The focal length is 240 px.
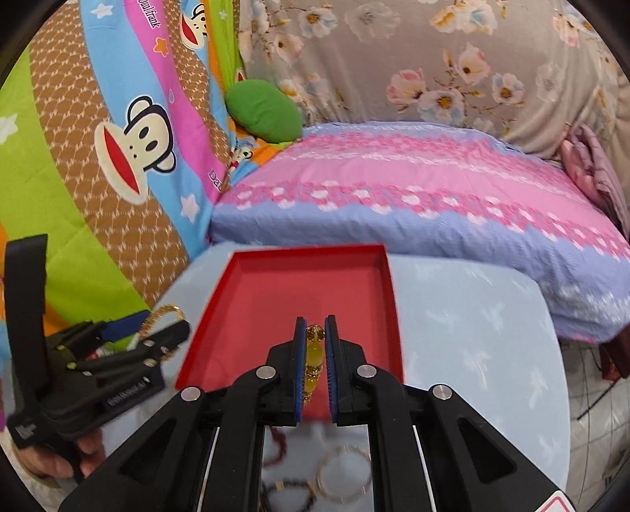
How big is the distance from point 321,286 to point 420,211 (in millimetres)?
240

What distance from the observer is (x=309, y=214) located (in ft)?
1.53

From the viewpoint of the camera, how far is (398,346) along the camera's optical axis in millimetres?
226

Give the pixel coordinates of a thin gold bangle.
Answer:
(344, 473)

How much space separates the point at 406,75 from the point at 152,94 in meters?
0.93

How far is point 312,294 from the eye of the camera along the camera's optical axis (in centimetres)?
35.7

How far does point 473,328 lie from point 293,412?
300 millimetres

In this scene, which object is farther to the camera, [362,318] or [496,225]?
[496,225]

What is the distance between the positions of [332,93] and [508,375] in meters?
1.16

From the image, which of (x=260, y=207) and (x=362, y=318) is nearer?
(x=362, y=318)

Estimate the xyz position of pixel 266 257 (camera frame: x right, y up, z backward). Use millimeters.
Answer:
(-79, 13, -386)

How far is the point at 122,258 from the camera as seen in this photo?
1.082ft

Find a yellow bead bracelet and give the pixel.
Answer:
(312, 352)

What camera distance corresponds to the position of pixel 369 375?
0.07 m

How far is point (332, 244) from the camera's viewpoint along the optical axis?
1.539 ft

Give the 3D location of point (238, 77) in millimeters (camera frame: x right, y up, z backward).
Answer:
(-321, 776, -750)

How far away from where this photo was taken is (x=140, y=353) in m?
0.12

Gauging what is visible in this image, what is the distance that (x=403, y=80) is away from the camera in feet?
2.51

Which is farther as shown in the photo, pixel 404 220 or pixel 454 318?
pixel 404 220
